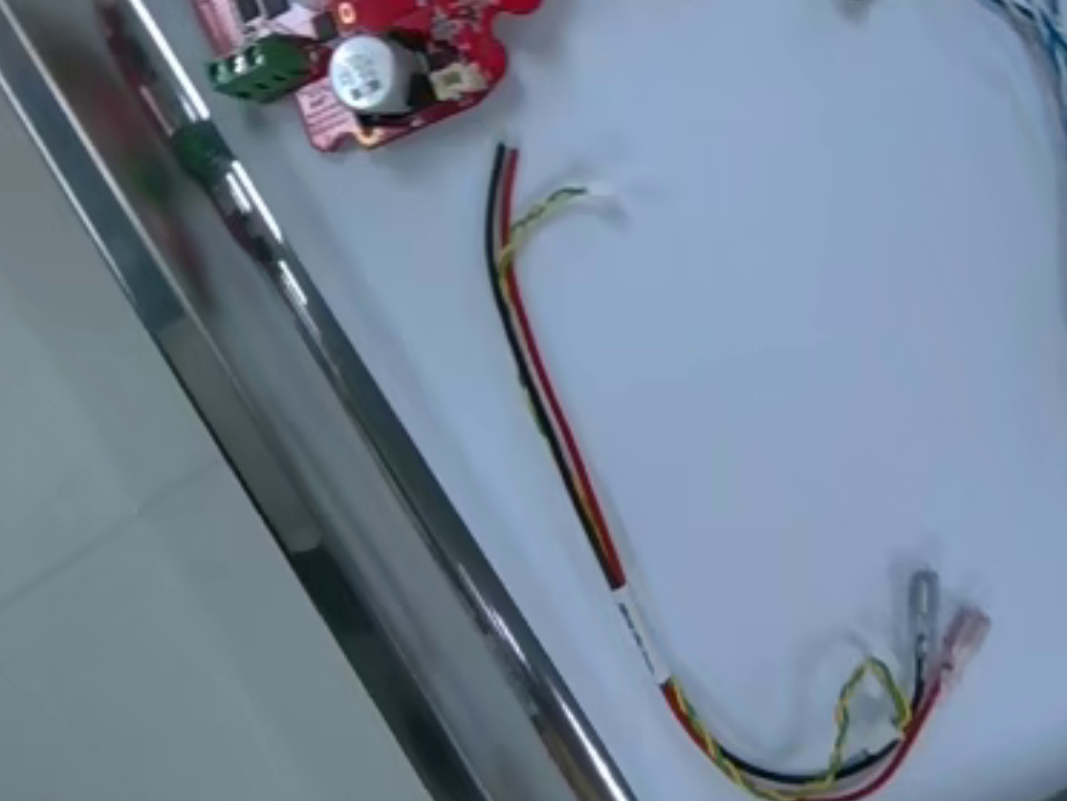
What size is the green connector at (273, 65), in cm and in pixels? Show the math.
Real span ≈ 2.4 cm
Edge pixels: (218, 93), (316, 44)
Span in the image = sqrt((316 - 218)^2 + (93 - 44)^2) = 110 px
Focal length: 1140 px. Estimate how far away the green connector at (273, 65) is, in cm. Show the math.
Depth = focal length * real span / span in the image = 1140 * 2.4 / 110 = 24.9 cm
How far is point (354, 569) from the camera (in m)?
0.23
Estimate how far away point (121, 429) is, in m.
0.27
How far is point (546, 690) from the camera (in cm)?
25.8
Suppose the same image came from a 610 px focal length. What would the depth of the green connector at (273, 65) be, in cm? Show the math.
Depth = focal length * real span / span in the image = 610 * 2.4 / 110 = 13.3 cm
